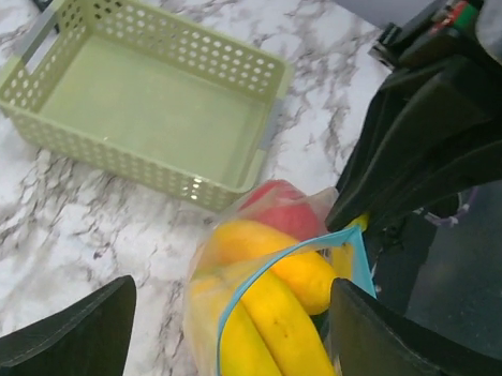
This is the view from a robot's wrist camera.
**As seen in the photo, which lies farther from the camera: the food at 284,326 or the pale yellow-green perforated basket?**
the pale yellow-green perforated basket

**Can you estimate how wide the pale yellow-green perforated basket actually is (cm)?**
Around 29.9 cm, I'd say.

